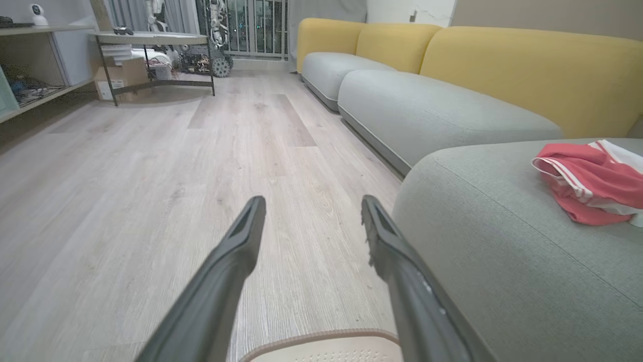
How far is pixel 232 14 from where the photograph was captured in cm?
340.2

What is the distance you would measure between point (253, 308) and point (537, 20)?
197.3 cm

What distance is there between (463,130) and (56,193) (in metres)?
1.501

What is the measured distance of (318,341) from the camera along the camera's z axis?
395 mm

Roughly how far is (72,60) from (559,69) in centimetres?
267.7

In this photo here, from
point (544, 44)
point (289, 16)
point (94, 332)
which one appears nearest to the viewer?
point (94, 332)

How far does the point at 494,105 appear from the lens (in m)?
1.031

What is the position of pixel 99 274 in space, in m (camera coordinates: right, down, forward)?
(-0.576, 0.266, 0.617)

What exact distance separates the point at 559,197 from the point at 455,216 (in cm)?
16.8

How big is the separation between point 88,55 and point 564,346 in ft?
8.556

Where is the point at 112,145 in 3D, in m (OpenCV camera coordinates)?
(-1.068, -0.141, 1.234)

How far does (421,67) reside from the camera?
1857mm

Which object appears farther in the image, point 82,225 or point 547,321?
point 82,225

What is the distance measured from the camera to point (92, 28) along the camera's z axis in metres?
1.729

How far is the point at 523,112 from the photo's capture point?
100.9cm

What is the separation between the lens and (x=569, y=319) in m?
0.309

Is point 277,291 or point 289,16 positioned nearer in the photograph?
point 277,291

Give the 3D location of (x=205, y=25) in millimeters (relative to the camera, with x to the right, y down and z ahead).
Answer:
(-1523, -1961, 3218)

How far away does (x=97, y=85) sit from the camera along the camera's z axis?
176.4 centimetres

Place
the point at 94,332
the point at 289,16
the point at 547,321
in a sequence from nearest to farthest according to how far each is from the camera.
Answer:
the point at 547,321 < the point at 94,332 < the point at 289,16

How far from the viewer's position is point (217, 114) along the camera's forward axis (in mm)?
1747

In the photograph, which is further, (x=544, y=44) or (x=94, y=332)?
(x=544, y=44)

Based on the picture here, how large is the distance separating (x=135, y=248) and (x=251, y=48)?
3.648 m
